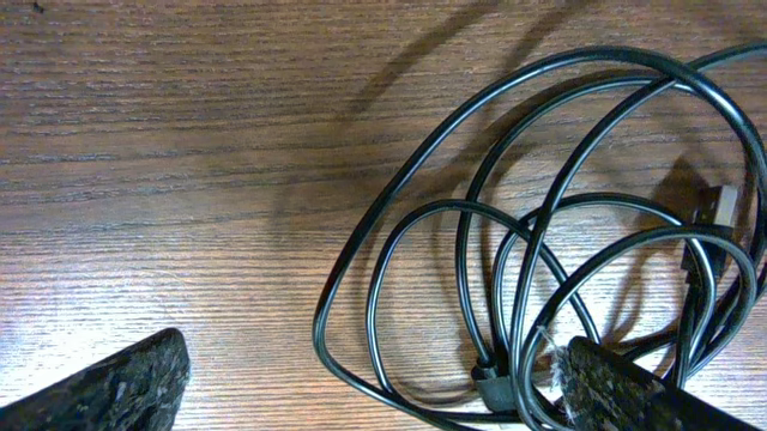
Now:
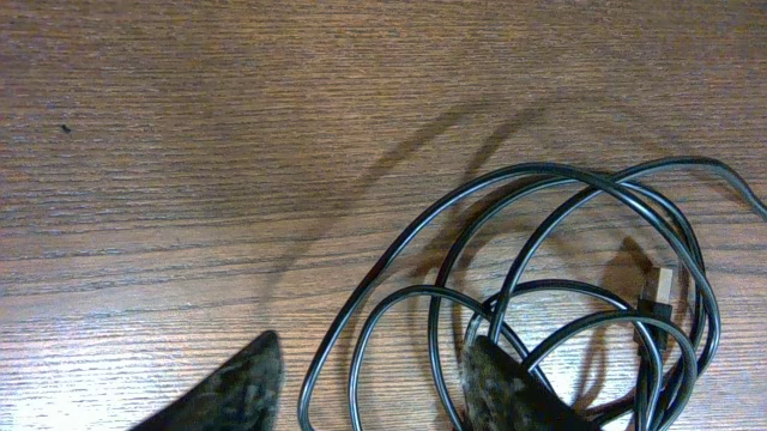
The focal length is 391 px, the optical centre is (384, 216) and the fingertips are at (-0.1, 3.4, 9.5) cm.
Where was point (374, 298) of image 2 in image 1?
[395, 215]
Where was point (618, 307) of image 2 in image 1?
[672, 222]
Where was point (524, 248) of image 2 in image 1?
[570, 159]
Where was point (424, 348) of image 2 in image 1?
[450, 273]
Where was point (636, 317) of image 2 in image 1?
[692, 234]
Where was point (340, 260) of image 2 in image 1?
[359, 171]
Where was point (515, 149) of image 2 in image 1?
[564, 44]
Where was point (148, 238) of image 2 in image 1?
[142, 143]
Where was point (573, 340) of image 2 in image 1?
[612, 268]
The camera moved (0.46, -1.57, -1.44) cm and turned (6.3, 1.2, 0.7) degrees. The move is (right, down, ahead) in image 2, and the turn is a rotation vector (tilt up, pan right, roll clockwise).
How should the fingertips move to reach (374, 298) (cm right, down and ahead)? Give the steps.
Match in image 1: (395, 215)
Lens distortion: small
Corrected for the turn = (395, 215) rotated by (-6.3, -1.2, -0.7) degrees = (387, 258)
Shift in y = 258 - 298 = -40 px
Pixels from centre = 258 - 216 = 42 px
Depth = (focal length · move down - pixels from centre · move ahead) / shift = (391 · (-1.57) - 42 · (-1.44)) / (-40) = (-613.87 - (-60.48)) / (-40) = -553.39 / (-40) = 13.8 cm
Right of the camera = (x - centre x) · depth / focal length = (374 - 384) · 13.8 / 391 = -0.4 cm
Down from the camera = (y - centre y) · depth / focal length = (298 - 216) · 13.8 / 391 = 2.9 cm
Offset = (right, down, depth) - fingertips = (-0.4, 2.9, 13.8) - (-0.1, 3.4, 9.5) = (-0.3, -0.5, 4.3) cm
Between the fingers? no
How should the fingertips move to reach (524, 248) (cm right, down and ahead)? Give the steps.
Match in image 1: (570, 159)
Lens distortion: small
Corrected for the turn = (570, 159) rotated by (-6.3, -1.2, -0.7) degrees = (558, 201)
Shift in y = 201 - 248 = -47 px
Pixels from centre = 201 - 216 = -15 px
Depth = (focal length · move down - pixels from centre · move ahead) / shift = (391 · (-1.57) - (-15) · (-1.44)) / (-47) = (-613.87 - 21.6) / (-47) = -635.47 / (-47) = 13.5 cm
Right of the camera = (x - centre x) · depth / focal length = (524 - 384) · 13.5 / 391 = 4.8 cm
Down from the camera = (y - centre y) · depth / focal length = (248 - 216) · 13.5 / 391 = 1.1 cm
Offset = (right, down, depth) - fingertips = (4.8, 1.1, 13.5) - (-0.1, 3.4, 9.5) = (4.9, -2.3, 4.0) cm
Between the fingers? no
